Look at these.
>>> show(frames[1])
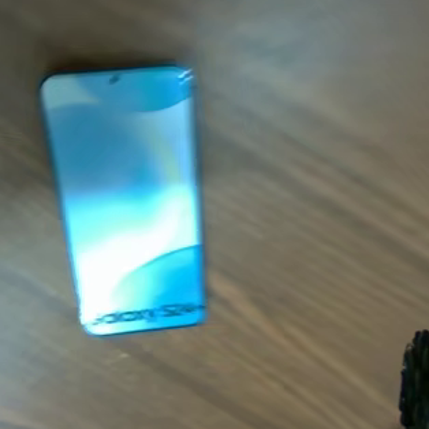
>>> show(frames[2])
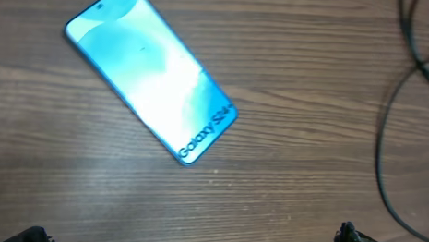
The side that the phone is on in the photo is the left.
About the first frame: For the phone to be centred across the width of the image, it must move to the right.
